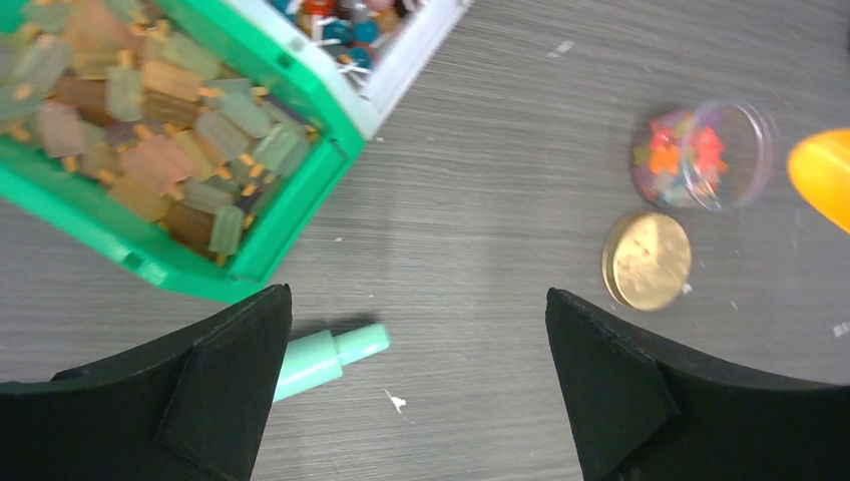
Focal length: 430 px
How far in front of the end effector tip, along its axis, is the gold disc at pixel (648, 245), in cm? 14.8
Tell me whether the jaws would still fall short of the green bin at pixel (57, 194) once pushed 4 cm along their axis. Yes.
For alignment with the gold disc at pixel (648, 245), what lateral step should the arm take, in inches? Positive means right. 7.4
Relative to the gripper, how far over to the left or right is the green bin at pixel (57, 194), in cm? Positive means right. -15.4
